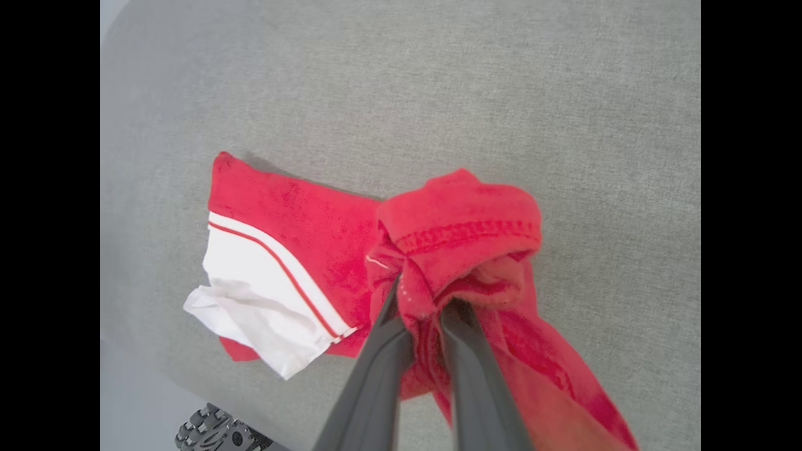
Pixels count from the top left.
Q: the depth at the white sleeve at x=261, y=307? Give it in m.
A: Roughly 0.237 m from the viewpoint.
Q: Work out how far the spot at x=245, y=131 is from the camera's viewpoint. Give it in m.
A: The spot at x=245, y=131 sits about 0.308 m away.
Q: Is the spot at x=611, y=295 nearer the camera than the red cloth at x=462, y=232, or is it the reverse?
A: The red cloth at x=462, y=232 is closest.
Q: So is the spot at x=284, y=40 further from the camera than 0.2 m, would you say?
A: Yes
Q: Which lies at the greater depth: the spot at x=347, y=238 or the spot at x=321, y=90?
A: The spot at x=321, y=90 is further away.
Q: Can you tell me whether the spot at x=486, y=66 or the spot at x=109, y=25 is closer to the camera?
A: Going with the spot at x=486, y=66.
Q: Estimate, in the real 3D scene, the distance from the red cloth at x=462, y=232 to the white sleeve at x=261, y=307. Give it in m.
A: approx 0.204 m
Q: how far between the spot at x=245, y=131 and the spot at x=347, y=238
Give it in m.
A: Estimated: 0.167 m.
